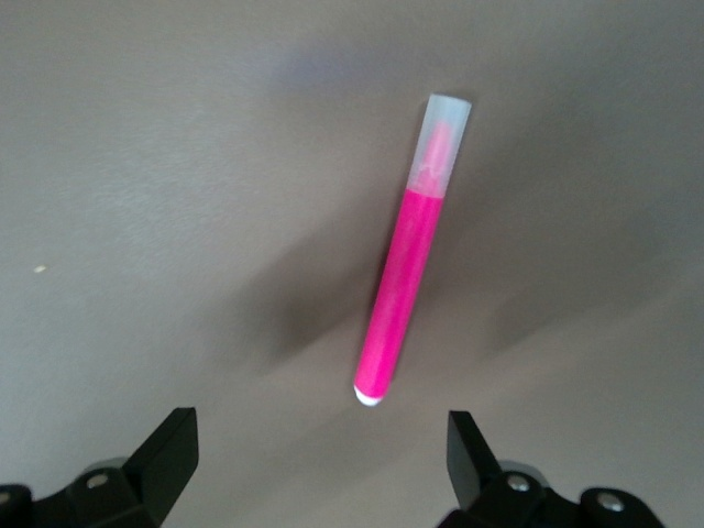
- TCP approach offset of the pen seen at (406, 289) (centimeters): 1.8
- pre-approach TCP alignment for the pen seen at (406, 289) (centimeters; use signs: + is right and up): 3.2, 4.8
